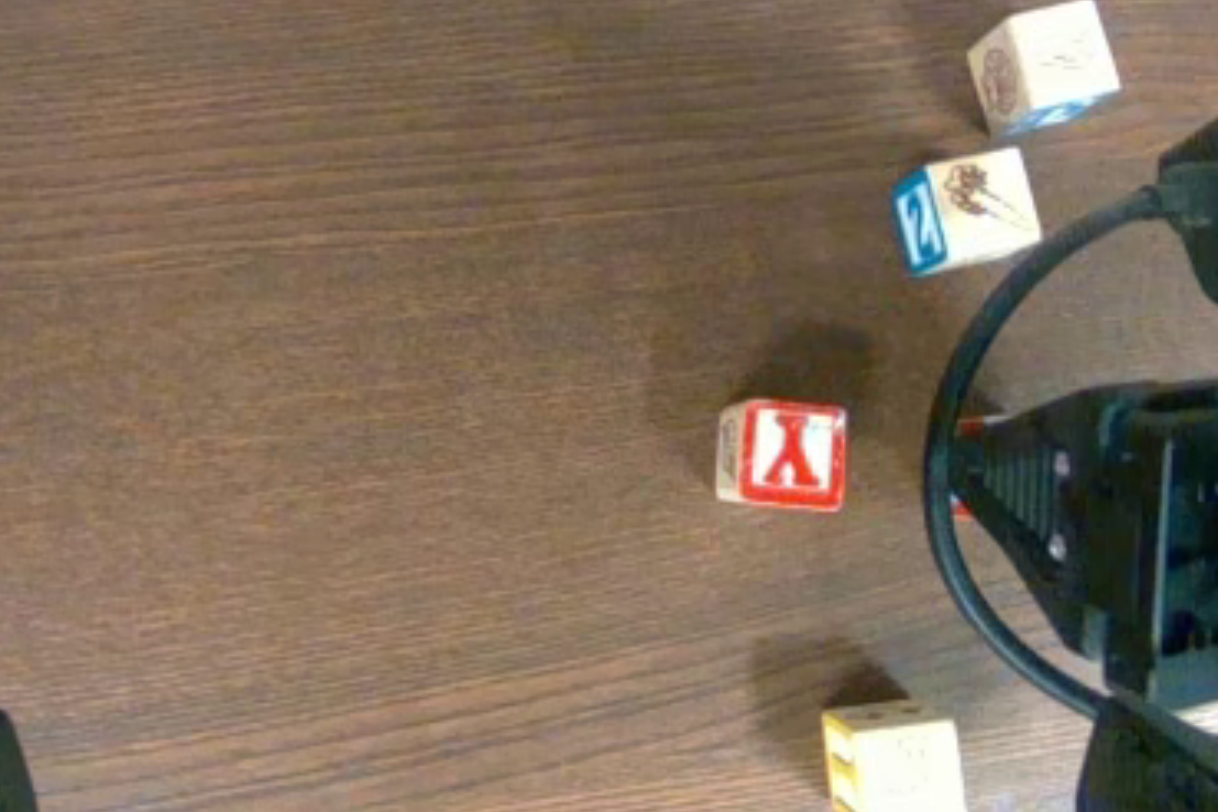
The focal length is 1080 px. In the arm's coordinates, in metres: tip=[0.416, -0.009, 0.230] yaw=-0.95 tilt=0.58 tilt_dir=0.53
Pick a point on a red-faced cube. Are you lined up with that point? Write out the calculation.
Red-faced cube: pixel (783, 437)
Going straight down, the gripper lands at: (513, 588)
Gap right in the image ≈ 0.078 m
Gap up in the image ≈ 0.046 m
Image right, in the arm's axes = (cos(yaw), sin(yaw)) = (cos(-0.95), sin(-0.95)) = (0.582, -0.813)
Image up, in the arm's axes = (-sin(yaw), cos(yaw)) = (0.813, 0.582)
Move = gap right × image right + gap up × image up = 0.078 × (0.582, -0.813) + 0.046 × (0.813, 0.582) = (0.083, -0.037) m
New position = tip + move = (0.416, -0.009) + (0.083, -0.037) = (0.499, -0.046) m
Distance to move = √(0.083² + (-0.037)²) = 0.091 m
Lined up (within 0.02 m)? 0.091 ≥ 0.02, so no
